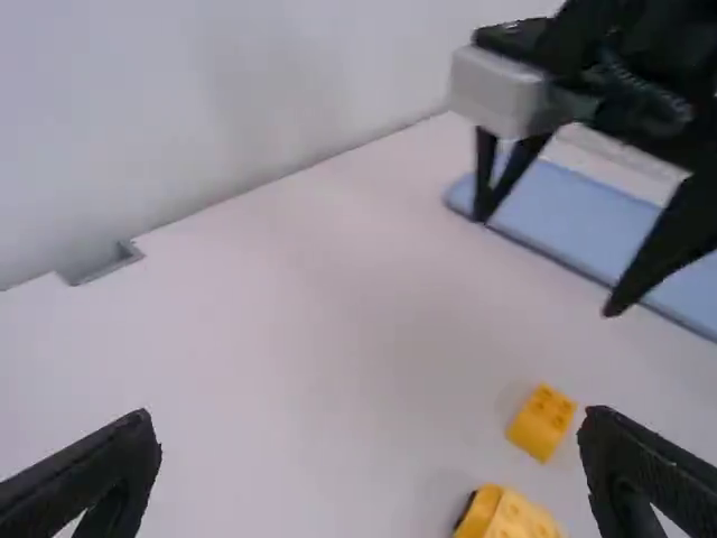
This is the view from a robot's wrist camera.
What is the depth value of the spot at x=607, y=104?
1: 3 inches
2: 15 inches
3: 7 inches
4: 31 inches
3
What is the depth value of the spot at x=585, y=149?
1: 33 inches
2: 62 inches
1
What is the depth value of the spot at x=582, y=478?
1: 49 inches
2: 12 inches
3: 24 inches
2
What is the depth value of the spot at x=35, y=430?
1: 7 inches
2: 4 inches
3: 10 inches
3
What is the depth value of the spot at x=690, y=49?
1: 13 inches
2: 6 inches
2
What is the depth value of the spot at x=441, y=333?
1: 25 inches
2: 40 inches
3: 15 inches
3
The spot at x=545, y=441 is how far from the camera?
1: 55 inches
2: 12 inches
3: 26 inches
2
